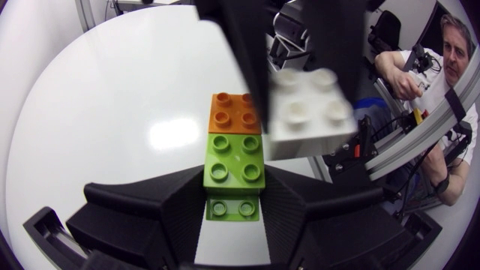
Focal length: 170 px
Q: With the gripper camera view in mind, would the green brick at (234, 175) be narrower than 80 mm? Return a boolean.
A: True
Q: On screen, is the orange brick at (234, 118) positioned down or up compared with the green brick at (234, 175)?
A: up
